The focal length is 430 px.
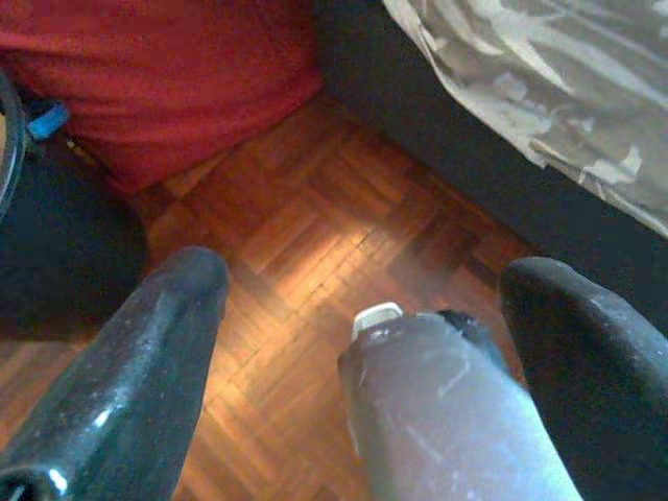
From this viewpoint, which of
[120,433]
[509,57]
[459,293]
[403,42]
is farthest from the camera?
[459,293]

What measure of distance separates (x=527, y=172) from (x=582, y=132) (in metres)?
0.09

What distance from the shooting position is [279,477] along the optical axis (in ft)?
1.74

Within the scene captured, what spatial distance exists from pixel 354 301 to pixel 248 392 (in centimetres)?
18.6

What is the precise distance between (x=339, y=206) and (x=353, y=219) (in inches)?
1.15

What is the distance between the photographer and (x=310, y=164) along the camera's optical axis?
0.65 metres

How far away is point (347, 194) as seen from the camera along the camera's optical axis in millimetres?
630

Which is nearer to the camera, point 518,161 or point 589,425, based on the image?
point 589,425

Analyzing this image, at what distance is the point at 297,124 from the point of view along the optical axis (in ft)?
2.19

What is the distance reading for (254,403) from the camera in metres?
0.56

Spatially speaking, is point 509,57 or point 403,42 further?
point 403,42

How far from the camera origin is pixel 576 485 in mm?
74

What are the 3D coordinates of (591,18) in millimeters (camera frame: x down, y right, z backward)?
(-158, 174, -289)

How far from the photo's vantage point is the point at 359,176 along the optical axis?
0.64 metres

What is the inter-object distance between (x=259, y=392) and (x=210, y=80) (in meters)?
0.41

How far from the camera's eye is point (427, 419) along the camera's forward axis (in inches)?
4.97

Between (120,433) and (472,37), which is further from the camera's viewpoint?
(472,37)

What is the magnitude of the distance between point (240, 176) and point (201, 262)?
58.6 cm

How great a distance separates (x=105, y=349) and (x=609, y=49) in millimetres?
360

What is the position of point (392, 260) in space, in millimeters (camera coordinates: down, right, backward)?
(17, 78, -599)

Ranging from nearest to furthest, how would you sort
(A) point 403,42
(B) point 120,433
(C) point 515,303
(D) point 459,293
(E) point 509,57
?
(B) point 120,433, (C) point 515,303, (E) point 509,57, (A) point 403,42, (D) point 459,293

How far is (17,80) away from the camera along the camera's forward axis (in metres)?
0.44

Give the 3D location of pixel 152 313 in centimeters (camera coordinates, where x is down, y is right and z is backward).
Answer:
(1.0, -3.0, -6.8)
